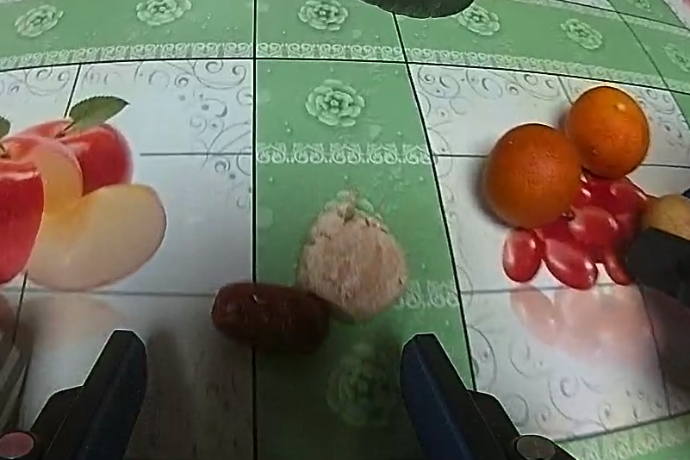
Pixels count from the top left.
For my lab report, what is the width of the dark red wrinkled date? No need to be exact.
The estimated width of the dark red wrinkled date is 16 mm.

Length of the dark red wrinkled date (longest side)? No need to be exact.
Lengthwise, the dark red wrinkled date comes in at around 29 mm.

